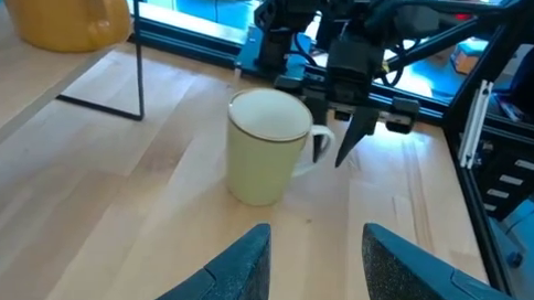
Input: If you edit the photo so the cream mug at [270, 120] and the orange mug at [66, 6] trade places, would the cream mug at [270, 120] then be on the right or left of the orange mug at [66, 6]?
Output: Left.
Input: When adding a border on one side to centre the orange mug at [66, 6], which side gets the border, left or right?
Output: Left.
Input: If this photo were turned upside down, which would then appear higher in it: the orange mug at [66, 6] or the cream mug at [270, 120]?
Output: The cream mug.
